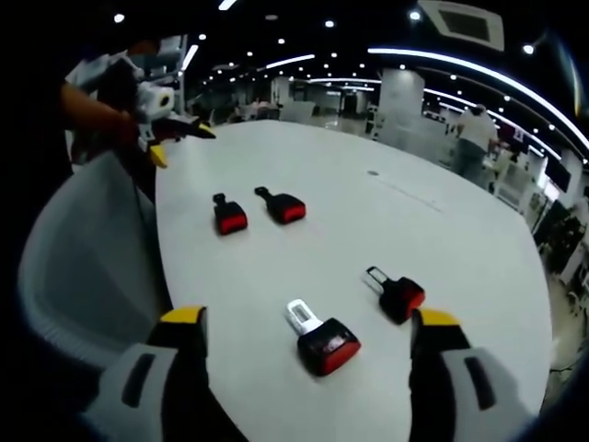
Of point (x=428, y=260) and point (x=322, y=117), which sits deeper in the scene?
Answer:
point (x=322, y=117)
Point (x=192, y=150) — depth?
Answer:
795 millimetres
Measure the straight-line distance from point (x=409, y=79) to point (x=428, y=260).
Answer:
5532 millimetres
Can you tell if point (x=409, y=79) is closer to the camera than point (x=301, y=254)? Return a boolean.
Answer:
false
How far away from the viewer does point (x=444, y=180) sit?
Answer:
636 millimetres
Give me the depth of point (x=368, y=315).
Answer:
202 millimetres
